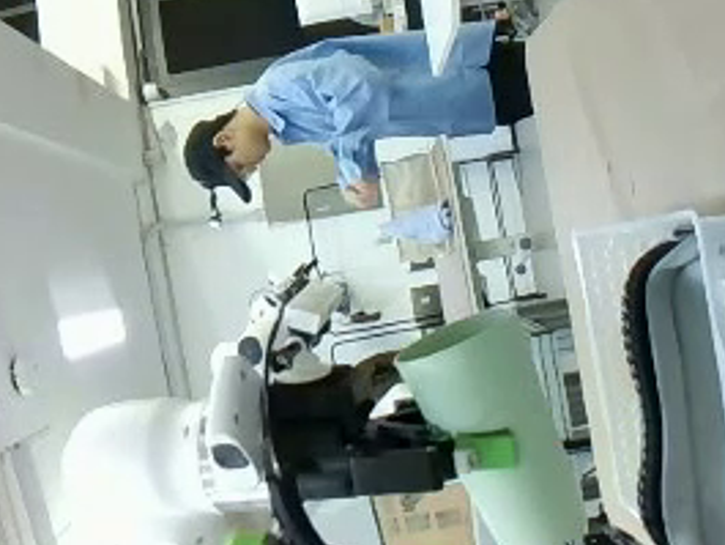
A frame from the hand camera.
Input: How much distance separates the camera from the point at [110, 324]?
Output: 438 cm
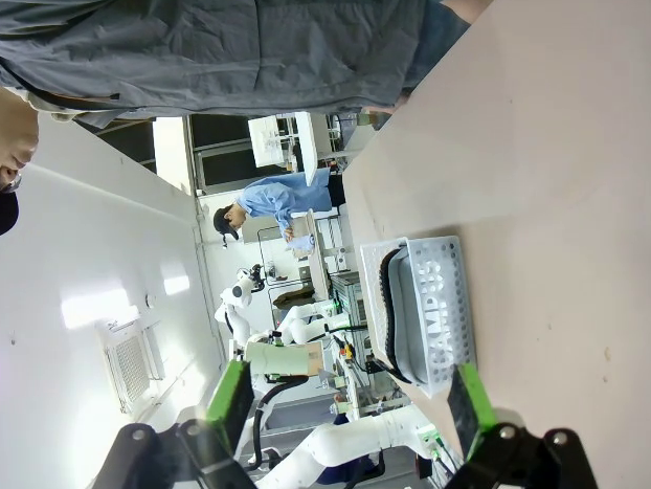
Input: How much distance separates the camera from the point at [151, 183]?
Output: 360 cm
